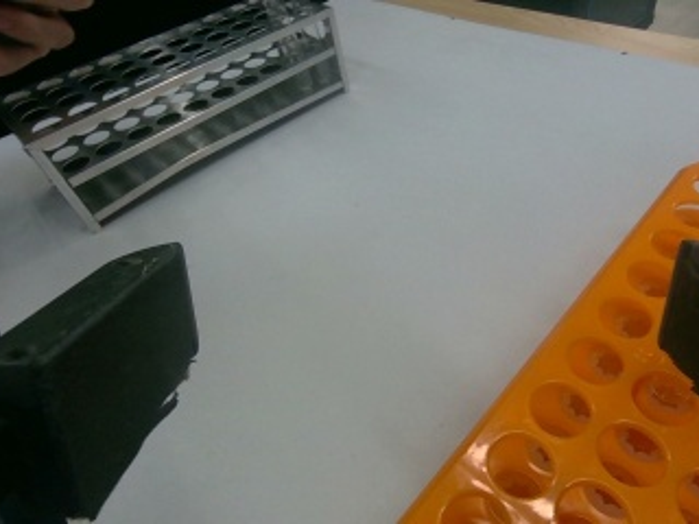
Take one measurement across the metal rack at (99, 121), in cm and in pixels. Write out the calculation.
True size ≈ 23.9 cm
Edges: (41, 167), (339, 47)
Size in pixels = √((339 − 41)² + (167 − 47)²) = 321 px
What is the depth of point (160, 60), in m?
0.36
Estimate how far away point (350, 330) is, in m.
0.24
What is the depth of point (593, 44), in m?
0.47
